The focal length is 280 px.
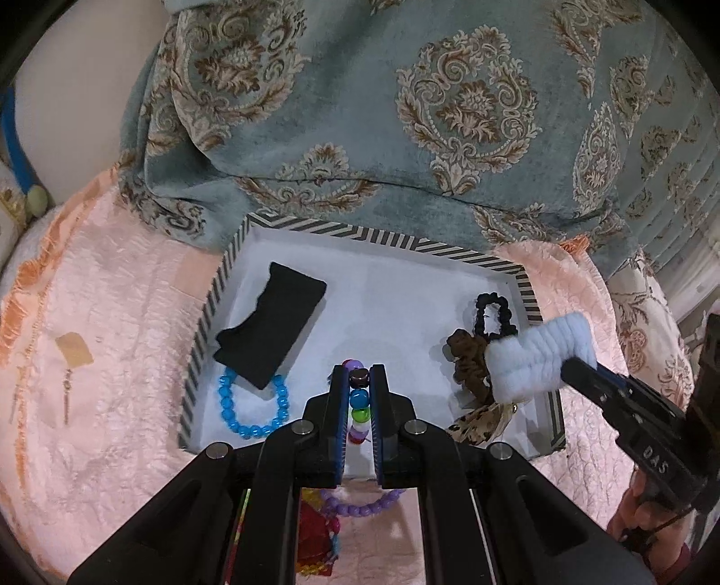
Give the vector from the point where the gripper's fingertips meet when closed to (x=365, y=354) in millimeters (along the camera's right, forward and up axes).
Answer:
(5, 110, -11)

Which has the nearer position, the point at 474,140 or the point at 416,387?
the point at 416,387

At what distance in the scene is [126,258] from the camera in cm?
24.0

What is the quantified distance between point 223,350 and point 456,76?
1.291 ft

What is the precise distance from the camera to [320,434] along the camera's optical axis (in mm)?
81

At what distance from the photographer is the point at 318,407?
0.097m

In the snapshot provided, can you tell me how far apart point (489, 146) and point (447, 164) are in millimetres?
73

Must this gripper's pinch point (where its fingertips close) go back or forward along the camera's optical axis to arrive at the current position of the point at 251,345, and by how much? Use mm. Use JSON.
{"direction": "forward", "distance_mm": 61}

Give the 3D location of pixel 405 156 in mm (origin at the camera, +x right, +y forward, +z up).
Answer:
(54, 301, 177)

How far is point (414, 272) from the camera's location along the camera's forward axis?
0.302 meters

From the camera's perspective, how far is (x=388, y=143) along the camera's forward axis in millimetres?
292

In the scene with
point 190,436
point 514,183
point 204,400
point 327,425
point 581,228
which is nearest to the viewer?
point 327,425

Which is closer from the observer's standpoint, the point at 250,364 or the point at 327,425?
the point at 327,425

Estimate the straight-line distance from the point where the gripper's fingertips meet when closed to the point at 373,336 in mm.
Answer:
122

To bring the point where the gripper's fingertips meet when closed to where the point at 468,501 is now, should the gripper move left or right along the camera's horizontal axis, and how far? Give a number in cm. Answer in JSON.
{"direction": "right", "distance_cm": 2.6}

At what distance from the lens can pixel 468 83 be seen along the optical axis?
0.825 ft

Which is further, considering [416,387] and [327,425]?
[416,387]

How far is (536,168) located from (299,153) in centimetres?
33.8

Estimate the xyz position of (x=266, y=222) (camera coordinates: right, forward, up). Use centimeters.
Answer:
(-9.7, 26.7, 8.2)

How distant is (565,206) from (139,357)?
24.96 inches

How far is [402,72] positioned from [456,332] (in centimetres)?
30.5

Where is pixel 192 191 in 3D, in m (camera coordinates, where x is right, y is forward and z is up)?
(-0.206, 0.276, 0.136)

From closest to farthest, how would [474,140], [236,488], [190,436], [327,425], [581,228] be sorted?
1. [236,488]
2. [327,425]
3. [190,436]
4. [474,140]
5. [581,228]

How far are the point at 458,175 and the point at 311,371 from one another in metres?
0.301

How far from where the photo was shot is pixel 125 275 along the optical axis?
230 millimetres

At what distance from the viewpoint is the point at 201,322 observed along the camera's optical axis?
18.9cm

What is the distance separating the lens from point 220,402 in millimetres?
186
